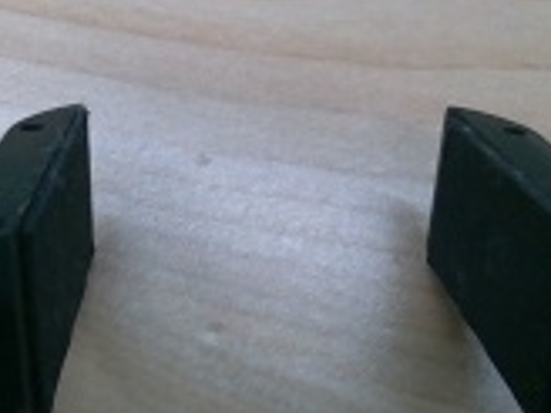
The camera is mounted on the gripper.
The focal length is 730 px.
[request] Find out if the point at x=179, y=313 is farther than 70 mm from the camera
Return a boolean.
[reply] true
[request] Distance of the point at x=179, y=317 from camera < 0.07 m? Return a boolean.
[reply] false
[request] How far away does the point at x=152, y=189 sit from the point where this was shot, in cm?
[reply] 11.3 cm
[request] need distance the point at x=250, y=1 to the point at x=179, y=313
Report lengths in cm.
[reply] 5.8 cm
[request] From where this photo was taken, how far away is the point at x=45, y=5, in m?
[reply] 0.125 m
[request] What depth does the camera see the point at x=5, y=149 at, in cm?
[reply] 8.1 cm
